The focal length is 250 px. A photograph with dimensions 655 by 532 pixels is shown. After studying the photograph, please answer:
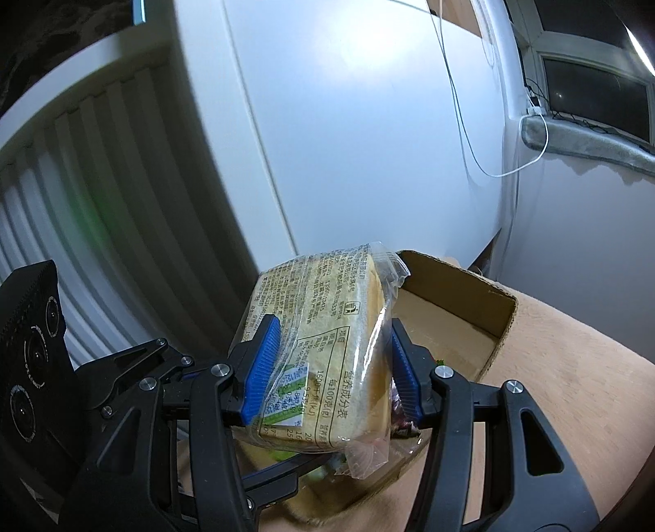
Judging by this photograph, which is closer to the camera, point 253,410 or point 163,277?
point 253,410

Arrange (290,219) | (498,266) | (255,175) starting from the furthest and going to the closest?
1. (498,266)
2. (290,219)
3. (255,175)

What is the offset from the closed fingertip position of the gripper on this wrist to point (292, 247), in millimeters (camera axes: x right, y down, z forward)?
(-34, -46, 94)

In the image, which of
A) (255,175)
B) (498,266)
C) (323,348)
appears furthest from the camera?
(498,266)

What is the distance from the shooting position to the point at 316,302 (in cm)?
12.0

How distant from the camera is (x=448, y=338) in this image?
244 millimetres

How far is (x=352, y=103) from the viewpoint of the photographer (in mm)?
212

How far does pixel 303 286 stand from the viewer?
133 millimetres

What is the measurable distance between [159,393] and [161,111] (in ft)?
0.967

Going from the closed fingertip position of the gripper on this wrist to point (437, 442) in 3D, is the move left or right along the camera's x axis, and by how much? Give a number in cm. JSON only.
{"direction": "right", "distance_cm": 2.8}

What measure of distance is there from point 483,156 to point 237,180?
0.474 metres

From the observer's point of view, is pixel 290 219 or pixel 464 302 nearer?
pixel 290 219

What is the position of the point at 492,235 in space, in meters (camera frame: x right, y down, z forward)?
(0.447, -0.063, 0.582)

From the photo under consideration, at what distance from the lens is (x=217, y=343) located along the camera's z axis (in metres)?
0.370

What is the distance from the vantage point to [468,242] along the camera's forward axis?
0.479 m

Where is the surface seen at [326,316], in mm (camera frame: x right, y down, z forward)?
(-1, 26, 112)

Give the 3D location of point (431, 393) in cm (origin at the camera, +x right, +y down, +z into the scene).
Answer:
(3.5, 4.5, 7.1)

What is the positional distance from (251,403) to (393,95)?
1.000 feet

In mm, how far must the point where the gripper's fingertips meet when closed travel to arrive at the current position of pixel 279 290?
36

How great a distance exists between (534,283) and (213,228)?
836 millimetres

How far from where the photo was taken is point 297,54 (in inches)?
6.37

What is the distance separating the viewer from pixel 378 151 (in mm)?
253

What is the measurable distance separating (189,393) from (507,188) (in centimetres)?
73.8

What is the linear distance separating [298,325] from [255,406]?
0.047 meters

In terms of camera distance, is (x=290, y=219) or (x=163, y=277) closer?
(x=290, y=219)

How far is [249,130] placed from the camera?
0.538ft

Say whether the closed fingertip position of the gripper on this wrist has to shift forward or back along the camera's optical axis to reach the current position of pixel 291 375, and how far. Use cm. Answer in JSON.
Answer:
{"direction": "back", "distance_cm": 2.8}
